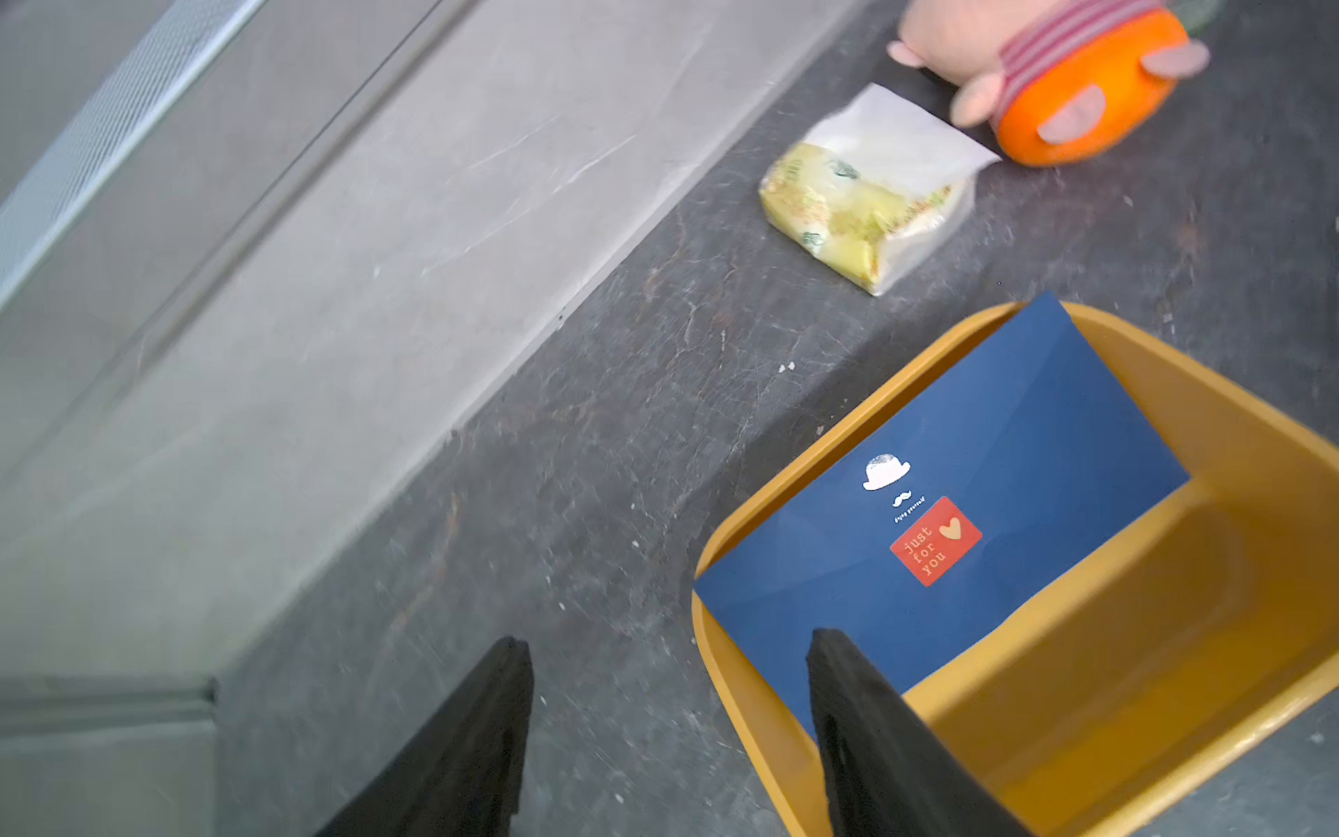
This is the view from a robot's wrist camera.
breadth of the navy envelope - 103 mm
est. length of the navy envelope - 207 mm
